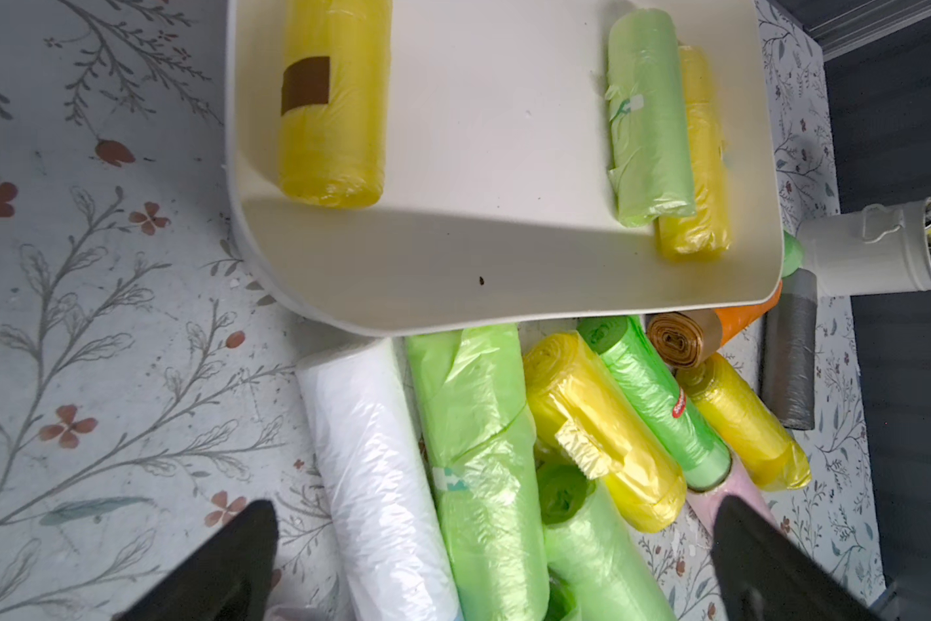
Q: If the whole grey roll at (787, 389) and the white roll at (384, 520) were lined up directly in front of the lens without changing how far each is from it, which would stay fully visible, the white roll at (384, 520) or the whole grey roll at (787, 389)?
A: the white roll
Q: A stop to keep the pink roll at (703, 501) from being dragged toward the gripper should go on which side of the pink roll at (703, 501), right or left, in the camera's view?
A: left
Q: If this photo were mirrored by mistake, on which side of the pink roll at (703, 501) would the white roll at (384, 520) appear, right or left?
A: right
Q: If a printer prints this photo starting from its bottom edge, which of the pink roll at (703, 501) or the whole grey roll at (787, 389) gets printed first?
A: the pink roll
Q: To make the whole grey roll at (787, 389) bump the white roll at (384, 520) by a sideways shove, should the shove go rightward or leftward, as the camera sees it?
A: leftward
